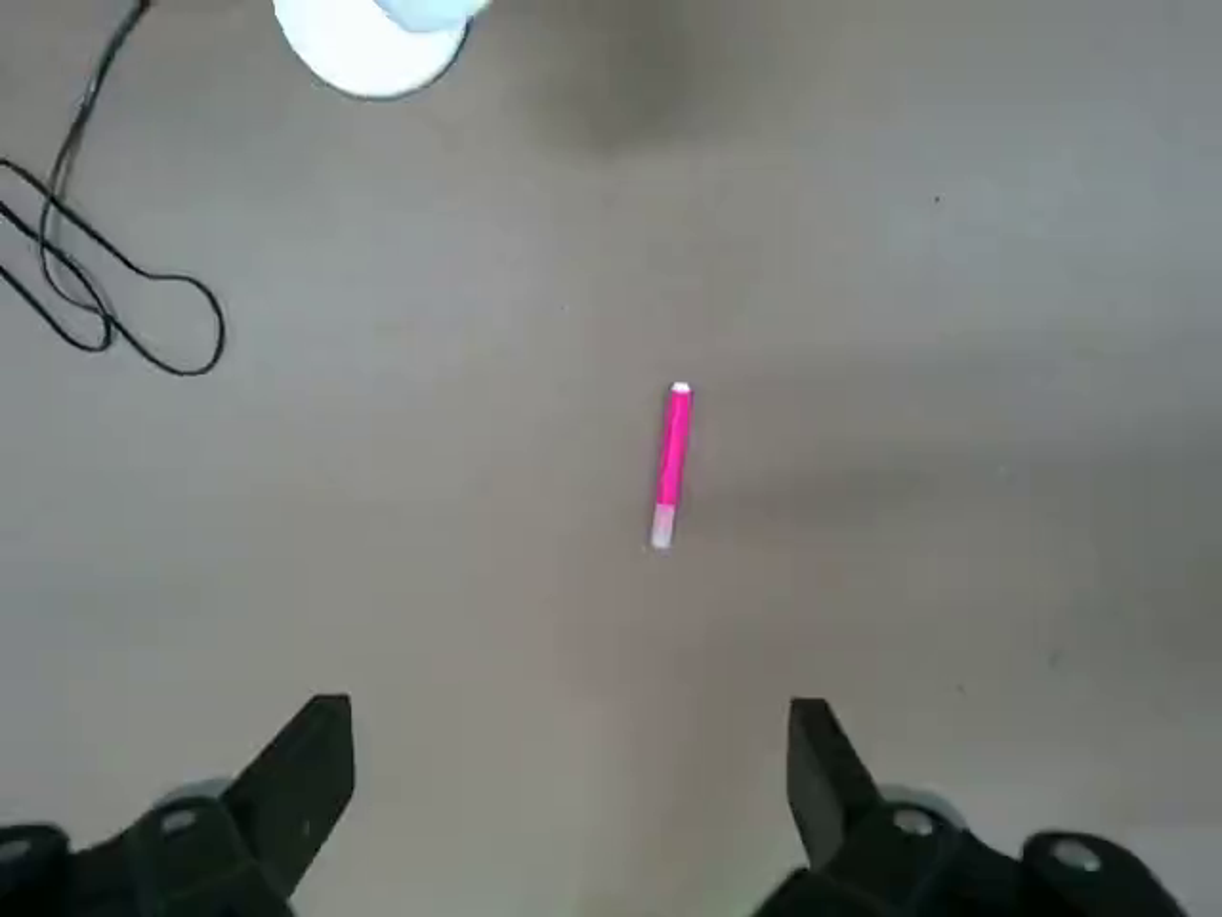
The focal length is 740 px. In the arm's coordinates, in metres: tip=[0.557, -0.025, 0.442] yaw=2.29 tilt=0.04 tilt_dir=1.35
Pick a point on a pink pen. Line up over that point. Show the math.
Pink pen: pixel (669, 465)
Spot straight below the gripper: (600, 445)
Offset right in the image ≈ 0.055 m
Offset up in the image ≈ -0.015 m
Image right, in the arm's axes = (cos(yaw), sin(yaw)) = (cos(2.29), sin(2.29)) = (-0.659, 0.752)
Image up, in the arm's axes = (-sin(yaw), cos(yaw)) = (-0.752, -0.659)
Move = offset right · image right + offset up · image up = 0.055 · (-0.659, 0.752) + (-0.015) · (-0.752, -0.659) = (-0.025, 0.051) m
Goal = tip + move = (0.557, -0.025) + (-0.025, 0.051) = (0.532, 0.026) m
Length of the move = √((-0.025)² + 0.051²) = 0.057 m
Lined up before the move (within 0.02 m)? 0.057 ≥ 0.02, so no
